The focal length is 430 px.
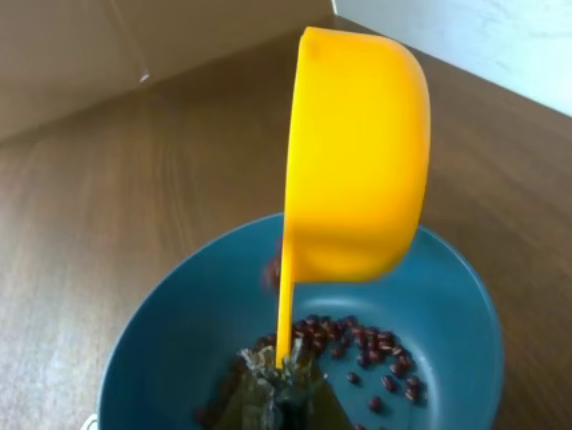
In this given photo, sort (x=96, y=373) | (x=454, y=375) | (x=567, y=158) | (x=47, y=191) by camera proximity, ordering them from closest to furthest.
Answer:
1. (x=454, y=375)
2. (x=96, y=373)
3. (x=567, y=158)
4. (x=47, y=191)

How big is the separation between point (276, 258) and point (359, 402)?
3.61 inches

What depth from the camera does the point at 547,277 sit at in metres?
0.293

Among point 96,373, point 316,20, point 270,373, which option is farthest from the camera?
point 316,20

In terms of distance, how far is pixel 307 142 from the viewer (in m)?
0.098

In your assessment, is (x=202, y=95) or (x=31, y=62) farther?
(x=31, y=62)

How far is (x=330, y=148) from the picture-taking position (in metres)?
0.098

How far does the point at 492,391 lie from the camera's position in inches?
5.58

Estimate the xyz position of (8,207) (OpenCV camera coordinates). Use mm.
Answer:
(-386, -10, 602)

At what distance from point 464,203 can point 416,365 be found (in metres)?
0.195

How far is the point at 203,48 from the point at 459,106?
0.569 m

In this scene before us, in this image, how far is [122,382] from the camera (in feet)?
0.649

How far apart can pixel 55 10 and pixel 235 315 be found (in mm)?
762

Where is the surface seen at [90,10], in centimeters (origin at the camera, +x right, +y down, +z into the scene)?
(-35.7, -37.3, 78.3)

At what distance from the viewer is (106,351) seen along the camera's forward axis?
1.136 ft

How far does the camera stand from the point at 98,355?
0.345m

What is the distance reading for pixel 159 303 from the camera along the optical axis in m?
0.231

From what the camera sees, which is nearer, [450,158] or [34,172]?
[450,158]

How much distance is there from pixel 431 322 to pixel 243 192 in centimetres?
29.5

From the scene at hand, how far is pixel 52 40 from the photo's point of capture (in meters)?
0.790

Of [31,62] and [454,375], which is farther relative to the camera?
[31,62]

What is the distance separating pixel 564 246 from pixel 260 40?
29.69 inches

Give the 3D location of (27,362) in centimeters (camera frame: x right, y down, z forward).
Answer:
(-21.4, 12.2, 35.9)
